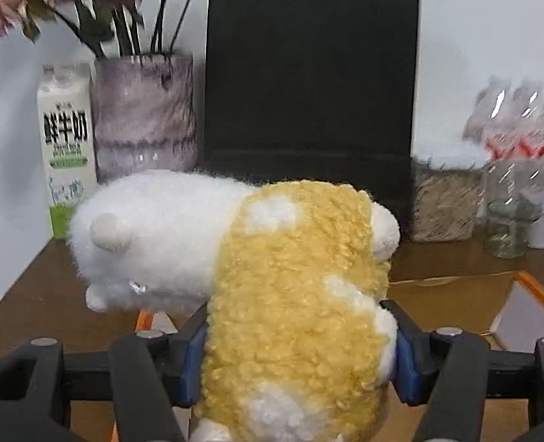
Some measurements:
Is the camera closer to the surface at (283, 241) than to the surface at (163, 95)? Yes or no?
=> Yes
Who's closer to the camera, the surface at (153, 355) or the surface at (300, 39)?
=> The surface at (153, 355)
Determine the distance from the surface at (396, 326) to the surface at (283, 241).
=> 40 millimeters
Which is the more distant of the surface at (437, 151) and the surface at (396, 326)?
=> The surface at (437, 151)
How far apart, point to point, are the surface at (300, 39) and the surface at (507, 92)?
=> 318 millimeters
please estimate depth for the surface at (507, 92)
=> 619 millimeters
